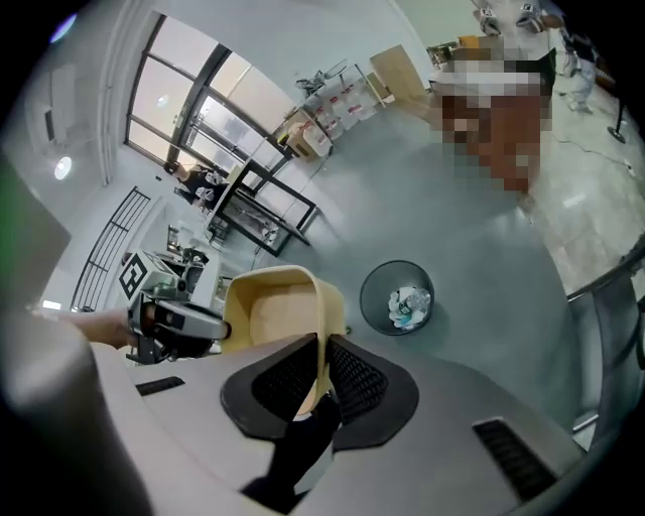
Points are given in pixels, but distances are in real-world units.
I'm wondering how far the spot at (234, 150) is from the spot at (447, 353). Around 4.48 m
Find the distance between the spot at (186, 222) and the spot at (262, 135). Around 3.63 m
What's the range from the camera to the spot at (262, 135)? Around 2.59 m
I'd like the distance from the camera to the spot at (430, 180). Around 0.75 m
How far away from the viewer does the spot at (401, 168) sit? Around 0.94 m
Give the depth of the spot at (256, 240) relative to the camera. Around 1.31 m
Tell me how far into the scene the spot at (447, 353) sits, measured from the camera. Around 0.43 m
